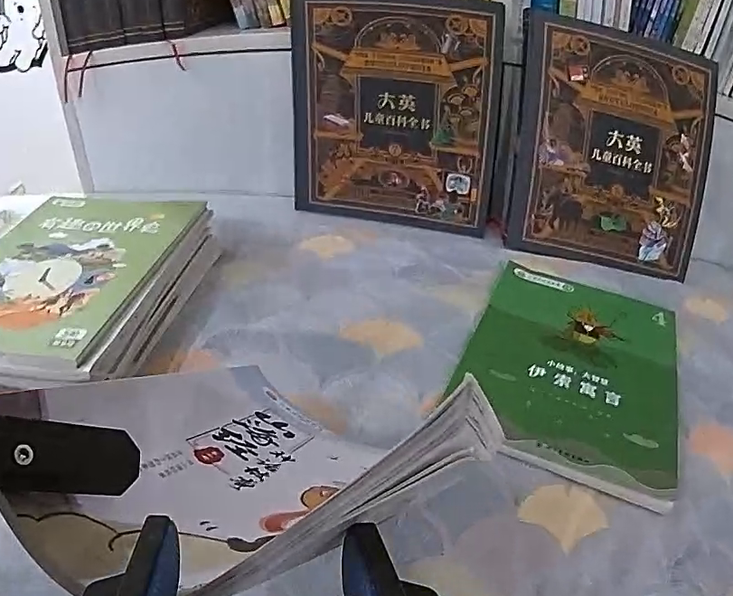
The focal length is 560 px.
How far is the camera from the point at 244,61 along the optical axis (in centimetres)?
54.3

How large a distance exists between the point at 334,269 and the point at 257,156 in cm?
19.8

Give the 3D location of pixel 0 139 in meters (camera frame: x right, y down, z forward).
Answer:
(-1.314, -0.658, 1.708)

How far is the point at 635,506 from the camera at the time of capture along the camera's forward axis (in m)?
0.293

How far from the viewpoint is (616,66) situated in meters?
0.460

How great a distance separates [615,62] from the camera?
1.506ft

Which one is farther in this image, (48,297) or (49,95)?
(49,95)

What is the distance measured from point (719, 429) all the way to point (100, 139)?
70.0cm

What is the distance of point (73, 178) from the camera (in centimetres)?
219.0

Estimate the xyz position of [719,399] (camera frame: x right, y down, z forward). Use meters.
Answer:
(0.286, 0.064, 0.376)

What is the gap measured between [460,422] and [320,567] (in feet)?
0.573

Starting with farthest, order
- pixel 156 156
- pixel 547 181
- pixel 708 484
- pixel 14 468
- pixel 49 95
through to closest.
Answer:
1. pixel 49 95
2. pixel 156 156
3. pixel 547 181
4. pixel 708 484
5. pixel 14 468

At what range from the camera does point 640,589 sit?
0.815 feet

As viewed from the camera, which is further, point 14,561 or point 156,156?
point 156,156

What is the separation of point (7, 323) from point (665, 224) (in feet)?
1.898

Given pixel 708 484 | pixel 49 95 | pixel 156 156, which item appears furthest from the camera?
pixel 49 95

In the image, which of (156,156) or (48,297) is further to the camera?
(156,156)

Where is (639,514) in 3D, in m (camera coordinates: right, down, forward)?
(0.170, 0.118, 0.289)

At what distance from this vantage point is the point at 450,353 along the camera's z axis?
400mm

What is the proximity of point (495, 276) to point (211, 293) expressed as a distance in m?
0.250

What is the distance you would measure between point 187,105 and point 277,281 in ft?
0.844

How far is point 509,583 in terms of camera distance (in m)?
0.253

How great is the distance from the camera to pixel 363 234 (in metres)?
0.553
